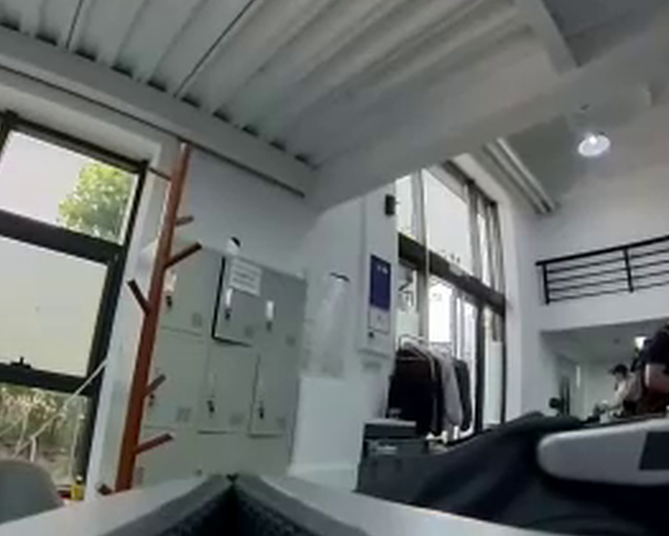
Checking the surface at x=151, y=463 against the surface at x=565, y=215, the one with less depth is the surface at x=151, y=463.
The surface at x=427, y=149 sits 8.3 feet from the camera.
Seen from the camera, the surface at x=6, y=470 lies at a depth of 3.0 feet.
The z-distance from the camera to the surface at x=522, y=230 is 24.1 feet.
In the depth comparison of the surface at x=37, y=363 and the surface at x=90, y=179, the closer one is the surface at x=37, y=363.
